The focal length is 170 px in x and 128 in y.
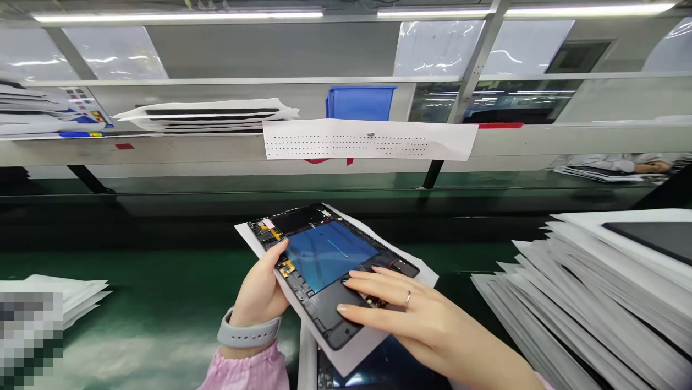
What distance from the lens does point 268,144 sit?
22.1cm

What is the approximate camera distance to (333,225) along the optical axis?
12.38 inches

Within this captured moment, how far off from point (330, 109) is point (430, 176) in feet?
2.53

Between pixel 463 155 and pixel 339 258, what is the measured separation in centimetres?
26.7

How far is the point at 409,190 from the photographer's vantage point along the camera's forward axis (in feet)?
3.78

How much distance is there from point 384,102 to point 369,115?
6.1cm

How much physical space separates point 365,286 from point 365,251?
0.253ft

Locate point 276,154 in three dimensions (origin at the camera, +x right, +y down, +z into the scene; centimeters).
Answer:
(-9.7, -7.3, 22.7)

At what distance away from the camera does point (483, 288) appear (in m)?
0.42

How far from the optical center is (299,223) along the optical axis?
30.2cm

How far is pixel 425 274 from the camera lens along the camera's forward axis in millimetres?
259

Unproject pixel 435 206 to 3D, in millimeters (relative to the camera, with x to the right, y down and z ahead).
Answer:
(564, 94, 1160)

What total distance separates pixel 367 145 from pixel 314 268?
0.23 metres

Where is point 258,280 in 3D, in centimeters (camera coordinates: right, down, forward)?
(-10.0, 12.9, 18.6)

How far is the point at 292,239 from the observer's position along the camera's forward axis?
26.6 centimetres

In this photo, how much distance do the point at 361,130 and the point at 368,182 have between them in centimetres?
96.5

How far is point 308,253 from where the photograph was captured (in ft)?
0.80

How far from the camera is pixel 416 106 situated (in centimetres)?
311.5
